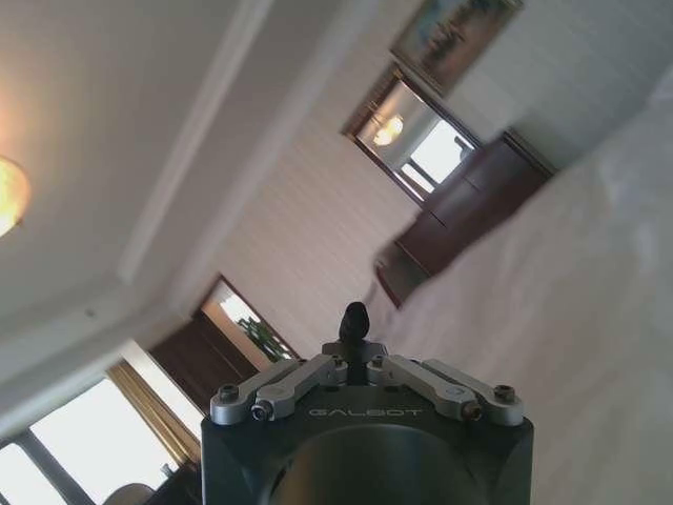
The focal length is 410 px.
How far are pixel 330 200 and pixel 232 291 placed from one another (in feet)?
5.856

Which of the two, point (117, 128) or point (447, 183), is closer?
point (117, 128)

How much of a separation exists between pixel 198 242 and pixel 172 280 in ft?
2.165

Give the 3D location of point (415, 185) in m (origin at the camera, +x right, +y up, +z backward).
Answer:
(0.721, 0.603, -3.535)

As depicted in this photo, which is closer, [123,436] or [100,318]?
[100,318]

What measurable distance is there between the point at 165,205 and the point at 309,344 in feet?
7.076

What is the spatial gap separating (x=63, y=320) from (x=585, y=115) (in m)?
4.519

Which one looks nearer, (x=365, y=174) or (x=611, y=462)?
(x=611, y=462)

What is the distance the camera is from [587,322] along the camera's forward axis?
0.491 metres

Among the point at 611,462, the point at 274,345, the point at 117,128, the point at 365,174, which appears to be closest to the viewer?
the point at 611,462

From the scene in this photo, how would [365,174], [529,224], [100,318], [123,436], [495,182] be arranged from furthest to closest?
[123,436]
[100,318]
[365,174]
[495,182]
[529,224]

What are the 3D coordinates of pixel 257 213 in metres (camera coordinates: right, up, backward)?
(-0.794, 0.457, -4.396)

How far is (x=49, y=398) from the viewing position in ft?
13.428

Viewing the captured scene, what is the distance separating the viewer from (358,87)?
138.24 inches

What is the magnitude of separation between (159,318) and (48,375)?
1.322 meters

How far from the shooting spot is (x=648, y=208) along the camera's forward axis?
1.915ft

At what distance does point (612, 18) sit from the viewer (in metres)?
2.646

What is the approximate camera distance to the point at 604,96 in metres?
2.791

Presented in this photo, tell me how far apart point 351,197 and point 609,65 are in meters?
2.138

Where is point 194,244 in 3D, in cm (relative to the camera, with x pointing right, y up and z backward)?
(-153.7, 12.7, -460.0)

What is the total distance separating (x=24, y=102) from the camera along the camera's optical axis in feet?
6.475

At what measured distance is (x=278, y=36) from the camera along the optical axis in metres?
2.918

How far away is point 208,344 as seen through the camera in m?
5.127
